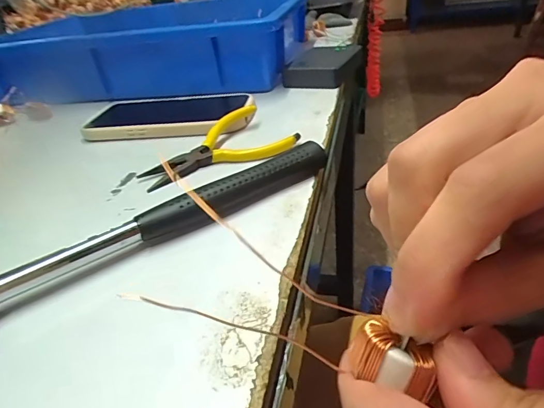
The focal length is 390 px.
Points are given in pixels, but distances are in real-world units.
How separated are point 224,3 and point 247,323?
0.58m

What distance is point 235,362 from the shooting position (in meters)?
0.16

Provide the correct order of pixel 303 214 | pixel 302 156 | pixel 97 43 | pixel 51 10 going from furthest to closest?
1. pixel 51 10
2. pixel 97 43
3. pixel 302 156
4. pixel 303 214

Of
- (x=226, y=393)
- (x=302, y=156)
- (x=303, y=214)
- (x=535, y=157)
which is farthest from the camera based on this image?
(x=302, y=156)

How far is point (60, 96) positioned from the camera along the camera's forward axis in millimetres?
480

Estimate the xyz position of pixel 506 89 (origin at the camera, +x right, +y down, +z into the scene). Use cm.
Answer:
(6.7, -3.3, 11.2)

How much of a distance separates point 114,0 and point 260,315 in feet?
4.33

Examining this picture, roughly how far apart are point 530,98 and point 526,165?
0.093 feet

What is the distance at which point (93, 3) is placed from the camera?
3.984ft

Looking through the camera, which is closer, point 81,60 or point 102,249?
point 102,249

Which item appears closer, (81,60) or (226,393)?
(226,393)

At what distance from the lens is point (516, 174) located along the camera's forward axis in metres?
0.09

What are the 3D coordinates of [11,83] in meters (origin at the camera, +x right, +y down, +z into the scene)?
(-0.306, -0.142, 0.462)

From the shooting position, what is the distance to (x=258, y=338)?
0.17 meters

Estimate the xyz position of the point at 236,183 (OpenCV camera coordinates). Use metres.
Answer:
(-0.022, -0.013, 0.243)

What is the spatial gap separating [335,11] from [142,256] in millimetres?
692

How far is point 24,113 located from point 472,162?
46.5 cm

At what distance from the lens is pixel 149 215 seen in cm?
22.2

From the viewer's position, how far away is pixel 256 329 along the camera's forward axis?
171mm

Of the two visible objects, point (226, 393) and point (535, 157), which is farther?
point (226, 393)

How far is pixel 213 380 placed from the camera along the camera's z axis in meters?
0.15

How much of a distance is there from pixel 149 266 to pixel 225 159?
116 millimetres

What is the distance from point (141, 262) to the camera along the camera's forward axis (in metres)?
0.22
